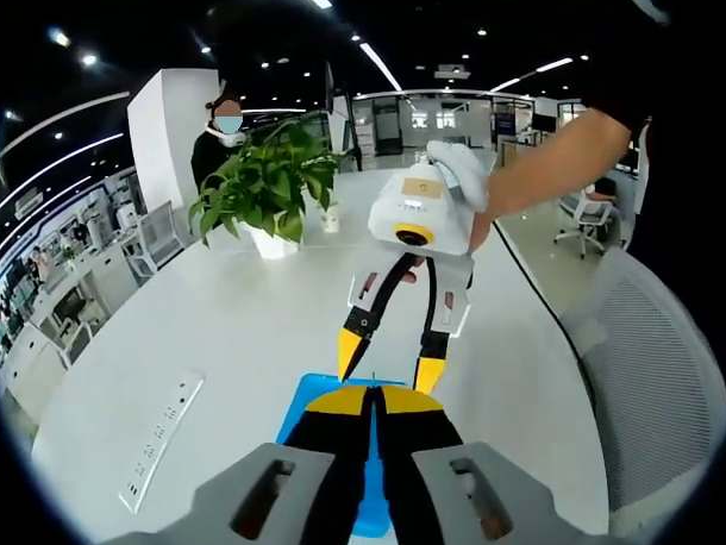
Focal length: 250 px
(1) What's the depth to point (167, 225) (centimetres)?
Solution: 187.1 cm.
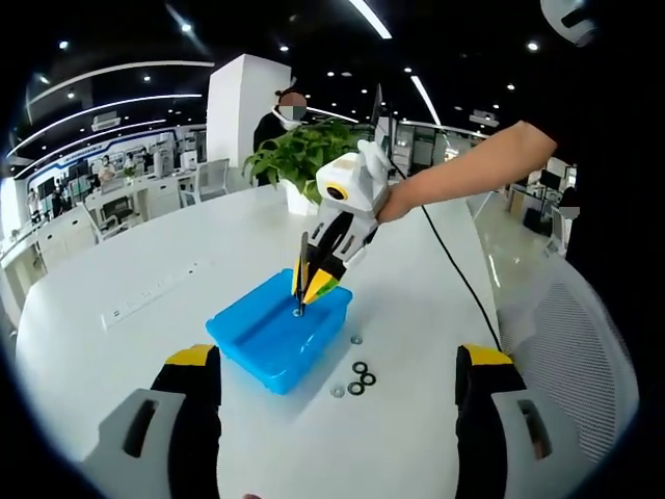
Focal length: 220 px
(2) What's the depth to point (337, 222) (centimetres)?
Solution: 28.8 cm.
